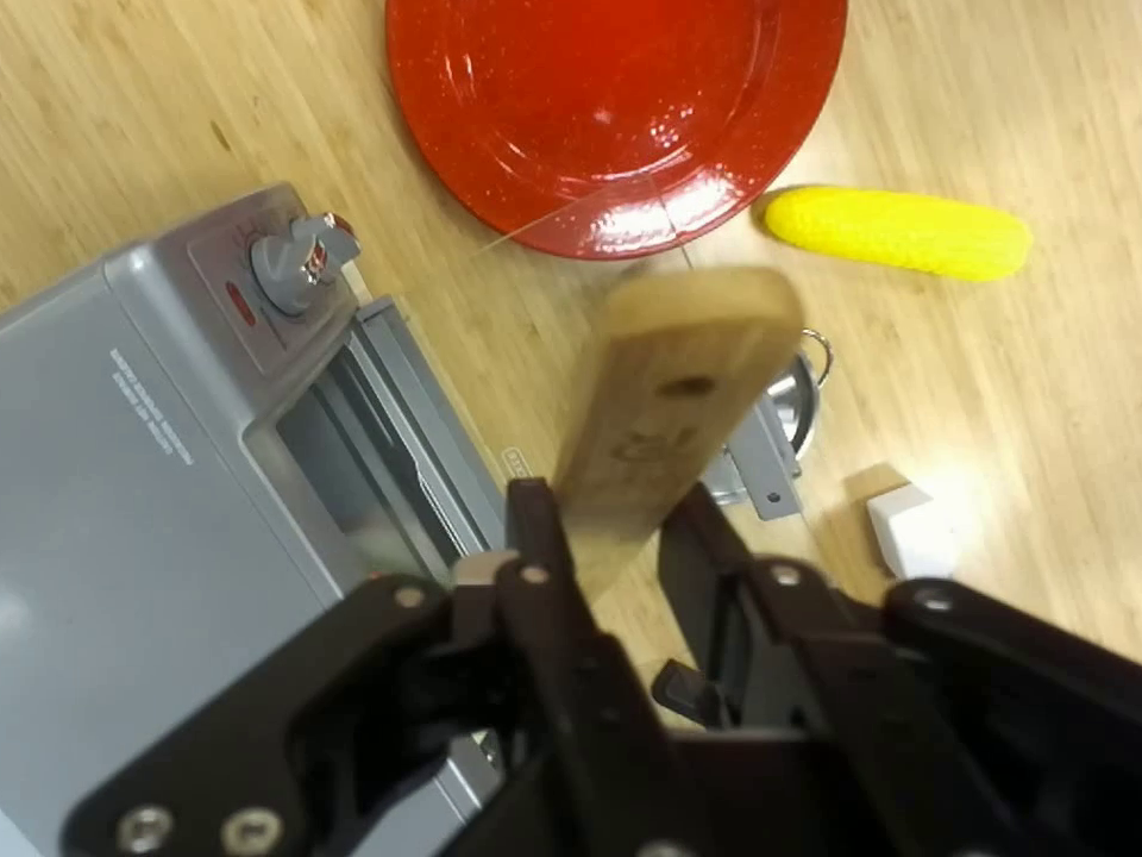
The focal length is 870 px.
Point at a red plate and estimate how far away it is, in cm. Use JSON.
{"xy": [614, 114], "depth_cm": 52.6}
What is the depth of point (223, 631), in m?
0.35
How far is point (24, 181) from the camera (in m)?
0.54
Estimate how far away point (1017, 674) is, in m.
0.11
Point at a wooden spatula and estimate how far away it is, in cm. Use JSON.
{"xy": [682, 412], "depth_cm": 13.4}
